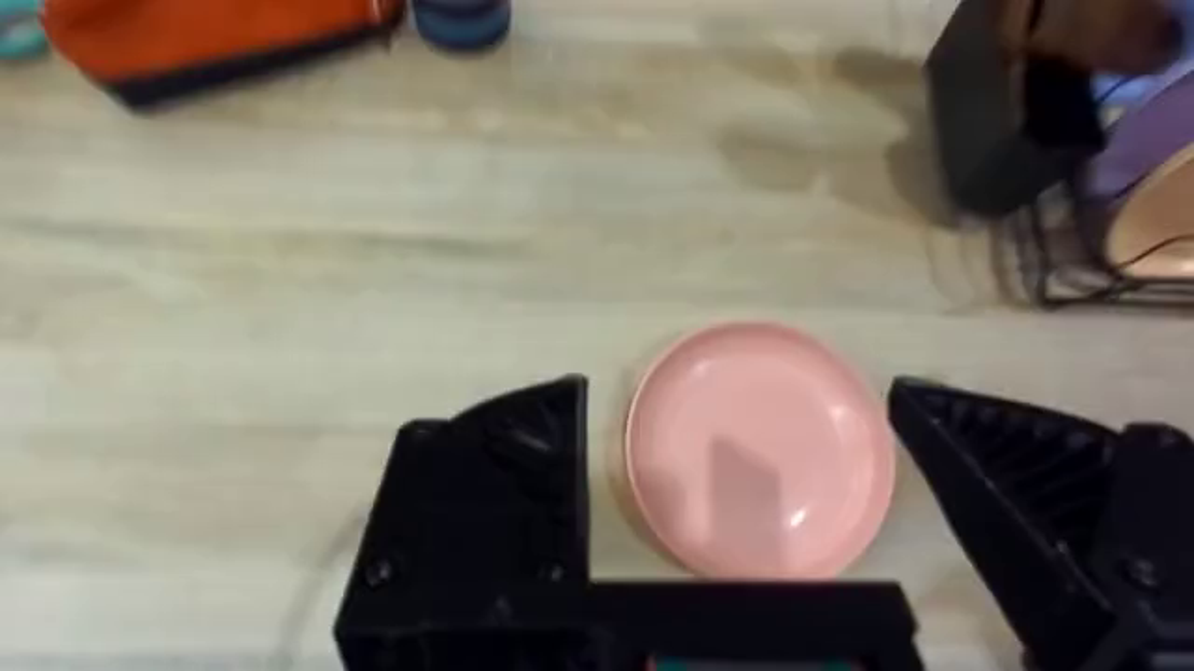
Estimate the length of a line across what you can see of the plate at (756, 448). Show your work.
Actual span: about 18.5 cm
Opposite edges: (624, 450), (894, 450)
Span in pixels = 894 - 624 = 270 px
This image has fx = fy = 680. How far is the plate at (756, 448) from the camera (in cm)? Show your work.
Distance = focal length * actual span / span in pixels = 680 * 18.5 / 270 = 46.6 cm
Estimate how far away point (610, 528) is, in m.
0.44
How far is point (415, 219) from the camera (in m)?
0.49
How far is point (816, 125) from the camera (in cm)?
54.6
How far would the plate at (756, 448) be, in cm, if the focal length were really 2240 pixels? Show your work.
Distance = focal length * actual span / span in pixels = 2240 * 18.5 / 270 = 153.5 cm
